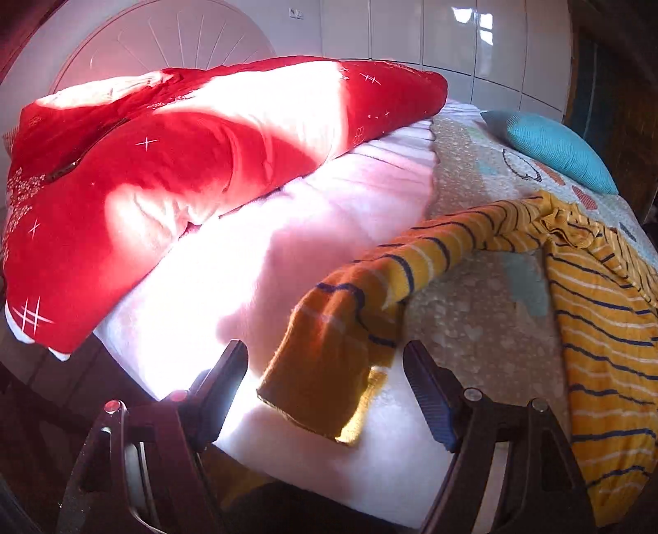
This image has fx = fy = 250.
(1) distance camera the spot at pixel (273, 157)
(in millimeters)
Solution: ~256 mm
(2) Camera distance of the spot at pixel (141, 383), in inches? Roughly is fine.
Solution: ~6 in
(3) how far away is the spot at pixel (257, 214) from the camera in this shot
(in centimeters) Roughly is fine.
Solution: ~28 cm
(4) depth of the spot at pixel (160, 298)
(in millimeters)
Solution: ~193 mm
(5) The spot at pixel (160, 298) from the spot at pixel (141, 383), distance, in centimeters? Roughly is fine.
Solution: ~8 cm
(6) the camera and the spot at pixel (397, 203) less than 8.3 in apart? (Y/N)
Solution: N
